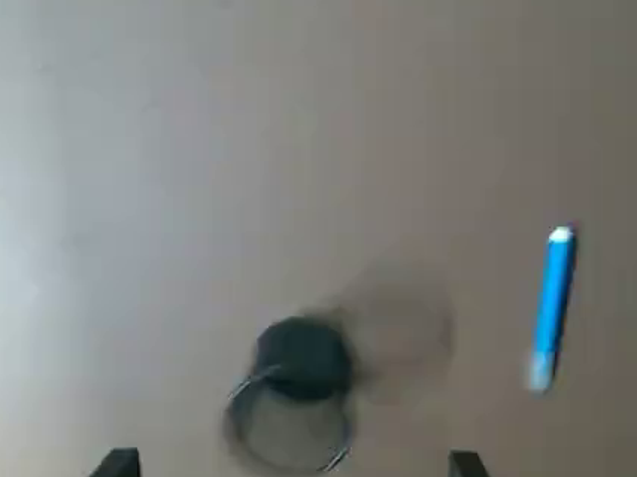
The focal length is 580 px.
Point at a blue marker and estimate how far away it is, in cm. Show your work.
Pixel: (549, 307)
Edges: (539, 393), (564, 227)
Span in pixels = √((564 − 539)² + (393 − 227)²) = 168 px
True span ≈ 13.4 cm
Distance = focal length × true span / span in pixels = 580 × 13.4 / 168 = 46.3 cm
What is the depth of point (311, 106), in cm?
40.2
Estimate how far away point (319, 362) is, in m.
0.43
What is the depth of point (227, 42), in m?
0.39
